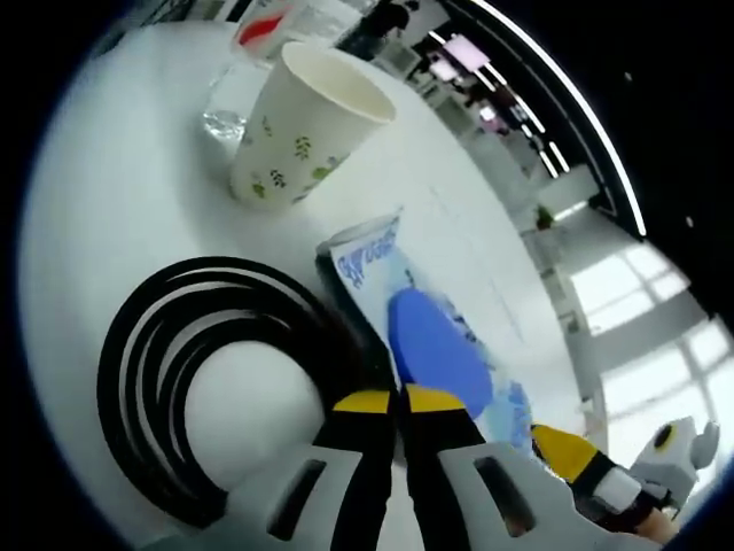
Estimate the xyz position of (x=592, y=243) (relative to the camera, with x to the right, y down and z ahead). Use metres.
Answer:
(3.880, -0.751, 3.488)

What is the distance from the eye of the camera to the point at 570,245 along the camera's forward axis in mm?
3944

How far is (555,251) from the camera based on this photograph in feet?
8.460

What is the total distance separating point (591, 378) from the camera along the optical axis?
5.774ft

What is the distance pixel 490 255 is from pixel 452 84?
341.0 centimetres

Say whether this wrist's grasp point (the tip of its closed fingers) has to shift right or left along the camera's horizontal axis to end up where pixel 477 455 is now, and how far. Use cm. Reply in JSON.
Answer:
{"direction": "right", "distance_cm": 2.8}

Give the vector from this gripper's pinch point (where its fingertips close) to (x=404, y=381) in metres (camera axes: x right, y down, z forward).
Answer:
(0.009, 0.003, 0.000)

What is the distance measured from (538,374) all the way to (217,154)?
54.1 centimetres

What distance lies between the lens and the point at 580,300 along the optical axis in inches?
111.16

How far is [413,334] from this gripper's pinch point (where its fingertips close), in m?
0.031

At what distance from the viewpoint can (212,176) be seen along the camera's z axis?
4.04 inches

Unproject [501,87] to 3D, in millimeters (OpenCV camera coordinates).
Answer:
(1399, -2481, 2117)

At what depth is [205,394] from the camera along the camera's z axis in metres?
0.069

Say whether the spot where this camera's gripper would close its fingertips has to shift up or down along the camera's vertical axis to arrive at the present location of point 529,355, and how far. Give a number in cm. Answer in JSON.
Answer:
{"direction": "down", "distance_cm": 7.8}

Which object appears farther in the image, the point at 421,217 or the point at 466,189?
the point at 466,189

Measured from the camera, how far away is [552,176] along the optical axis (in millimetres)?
4106

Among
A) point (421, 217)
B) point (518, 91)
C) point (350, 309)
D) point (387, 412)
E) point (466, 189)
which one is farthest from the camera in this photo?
point (518, 91)

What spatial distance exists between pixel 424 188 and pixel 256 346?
0.924 feet

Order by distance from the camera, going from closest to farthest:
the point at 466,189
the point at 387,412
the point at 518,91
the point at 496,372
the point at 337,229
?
the point at 387,412
the point at 337,229
the point at 496,372
the point at 466,189
the point at 518,91

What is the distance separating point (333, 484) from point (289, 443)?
54mm

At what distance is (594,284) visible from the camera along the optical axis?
9.284 feet

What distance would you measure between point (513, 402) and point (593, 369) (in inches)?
108.95

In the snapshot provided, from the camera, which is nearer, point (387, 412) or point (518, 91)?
point (387, 412)

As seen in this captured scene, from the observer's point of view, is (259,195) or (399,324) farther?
(399,324)

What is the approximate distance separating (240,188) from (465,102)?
7.627 feet

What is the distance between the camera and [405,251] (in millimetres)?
209

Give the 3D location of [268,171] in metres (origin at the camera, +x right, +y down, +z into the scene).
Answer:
(-0.057, -0.051, 0.093)
